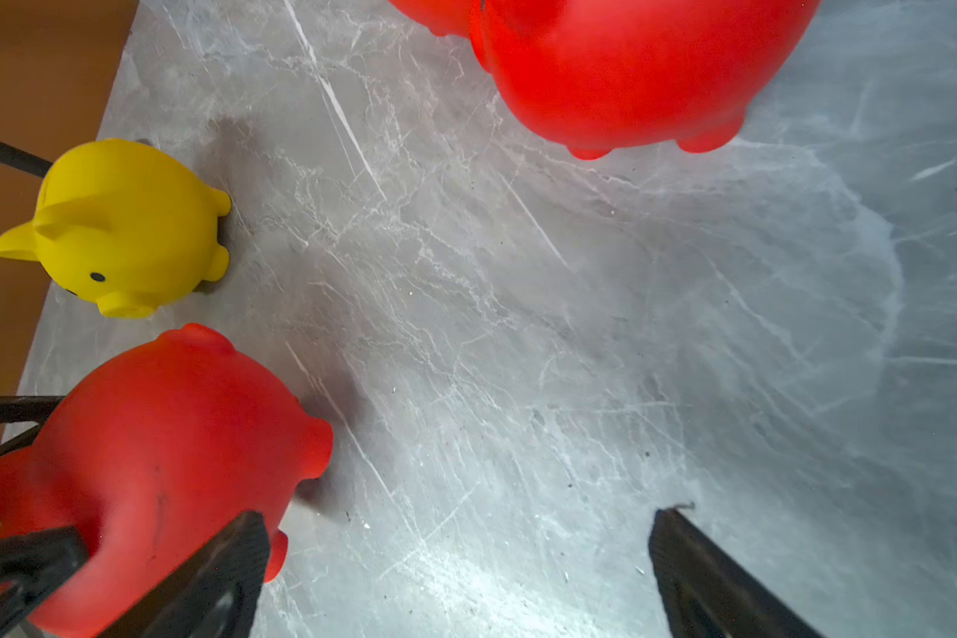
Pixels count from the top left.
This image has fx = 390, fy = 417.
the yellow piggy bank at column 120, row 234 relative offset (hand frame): Left: 22.4 cm, then up: 1.5 cm, then forward: 18.5 cm.
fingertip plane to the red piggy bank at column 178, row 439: 4.8 cm.
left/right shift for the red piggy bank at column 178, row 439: Left: 10.7 cm.
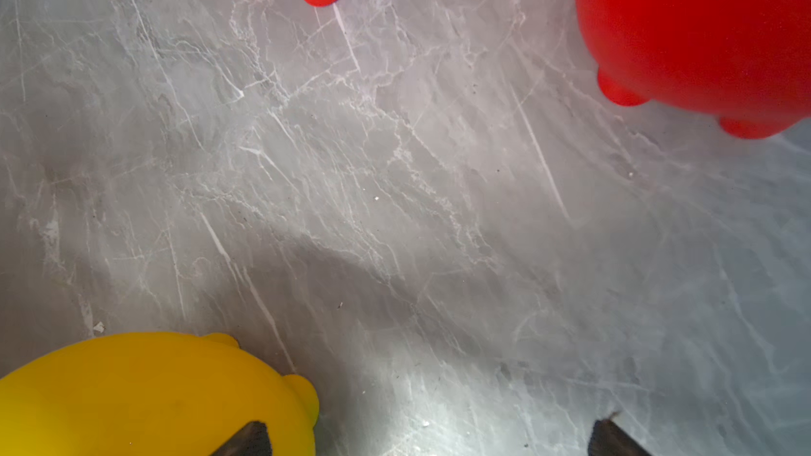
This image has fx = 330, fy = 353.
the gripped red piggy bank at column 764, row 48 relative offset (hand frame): Right: 8.1 cm, then up: 9.4 cm, then forward: 3.0 cm.
